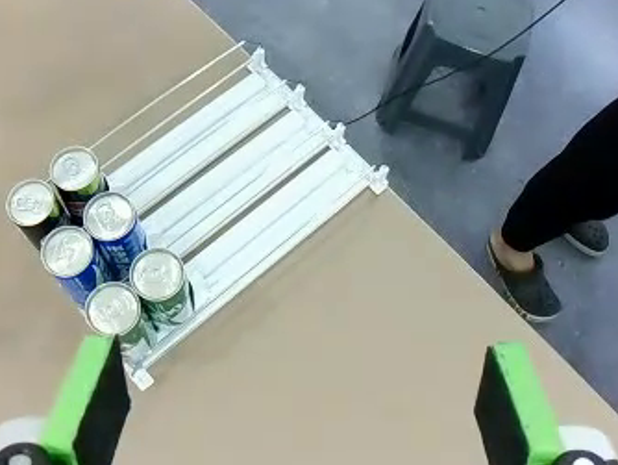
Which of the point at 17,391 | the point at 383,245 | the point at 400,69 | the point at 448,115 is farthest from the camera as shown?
the point at 448,115

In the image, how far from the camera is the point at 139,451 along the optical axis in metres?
0.679

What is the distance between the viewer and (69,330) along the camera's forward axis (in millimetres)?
720

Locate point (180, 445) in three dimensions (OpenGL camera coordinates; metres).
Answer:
(-0.136, -0.231, -0.687)

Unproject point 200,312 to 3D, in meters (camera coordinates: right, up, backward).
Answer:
(-0.120, -0.090, -0.735)

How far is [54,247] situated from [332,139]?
0.374 m

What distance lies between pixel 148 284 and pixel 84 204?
140mm

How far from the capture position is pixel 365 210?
2.634 ft

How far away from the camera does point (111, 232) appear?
0.617 metres

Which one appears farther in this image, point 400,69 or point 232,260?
point 400,69

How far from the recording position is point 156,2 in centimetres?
89.3

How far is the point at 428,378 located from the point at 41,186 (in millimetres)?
468

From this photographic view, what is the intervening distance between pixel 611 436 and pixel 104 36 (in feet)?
2.756

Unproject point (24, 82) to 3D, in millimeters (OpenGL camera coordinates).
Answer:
(-384, 198, -828)

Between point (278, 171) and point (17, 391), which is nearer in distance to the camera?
point (17, 391)

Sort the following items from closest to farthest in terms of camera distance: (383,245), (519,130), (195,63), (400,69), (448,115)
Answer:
(383,245)
(195,63)
(400,69)
(448,115)
(519,130)

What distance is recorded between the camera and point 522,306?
5.517ft

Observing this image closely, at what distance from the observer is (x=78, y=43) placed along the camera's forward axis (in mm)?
858

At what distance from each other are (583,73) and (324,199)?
1.592m

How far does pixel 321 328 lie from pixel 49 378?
0.312 m

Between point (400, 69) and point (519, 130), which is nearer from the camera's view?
point (400, 69)

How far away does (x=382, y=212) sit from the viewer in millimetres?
803

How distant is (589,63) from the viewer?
204.8cm
